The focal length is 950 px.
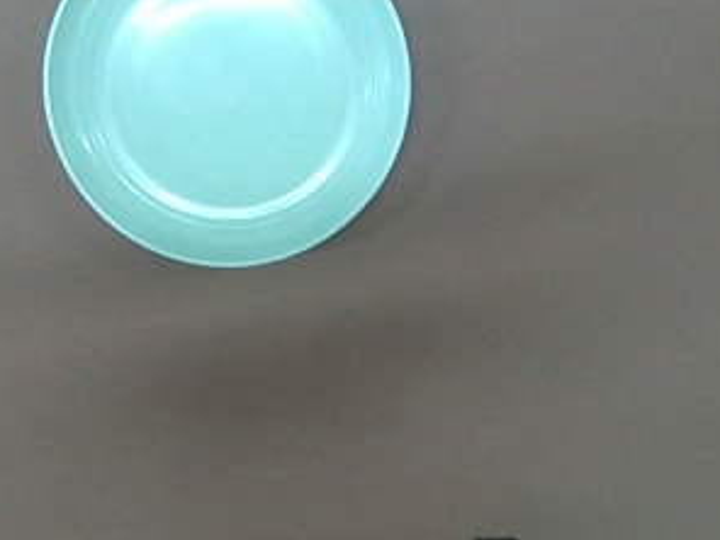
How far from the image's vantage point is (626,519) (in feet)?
1.988

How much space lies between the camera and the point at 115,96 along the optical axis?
510 millimetres

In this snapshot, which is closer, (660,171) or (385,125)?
(385,125)

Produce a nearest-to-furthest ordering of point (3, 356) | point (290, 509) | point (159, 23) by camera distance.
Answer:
point (159, 23) < point (3, 356) < point (290, 509)

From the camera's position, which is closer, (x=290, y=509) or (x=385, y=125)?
(x=385, y=125)

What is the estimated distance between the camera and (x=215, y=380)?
0.563 metres

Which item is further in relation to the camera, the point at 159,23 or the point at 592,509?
the point at 592,509

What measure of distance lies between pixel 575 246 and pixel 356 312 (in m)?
0.132

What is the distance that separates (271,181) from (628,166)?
8.00 inches

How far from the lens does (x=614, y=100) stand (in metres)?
0.541

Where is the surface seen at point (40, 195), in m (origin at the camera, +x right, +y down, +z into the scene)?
(-0.184, -0.042, 0.526)

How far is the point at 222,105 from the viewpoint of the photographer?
0.517 meters

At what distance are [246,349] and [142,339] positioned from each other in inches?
2.45

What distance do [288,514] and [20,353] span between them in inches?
7.47

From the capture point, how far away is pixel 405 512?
593 millimetres

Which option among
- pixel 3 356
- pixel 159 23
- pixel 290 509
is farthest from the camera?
pixel 290 509

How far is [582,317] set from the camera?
1.874 feet

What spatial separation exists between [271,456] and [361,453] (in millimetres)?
54

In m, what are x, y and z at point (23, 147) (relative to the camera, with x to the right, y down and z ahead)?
(-0.192, -0.070, 0.518)

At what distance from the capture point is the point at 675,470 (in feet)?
1.970

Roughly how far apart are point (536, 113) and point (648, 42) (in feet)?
0.236

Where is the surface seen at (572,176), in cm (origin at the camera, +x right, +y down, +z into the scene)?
(12.0, -5.4, 55.0)

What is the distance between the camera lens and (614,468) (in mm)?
597
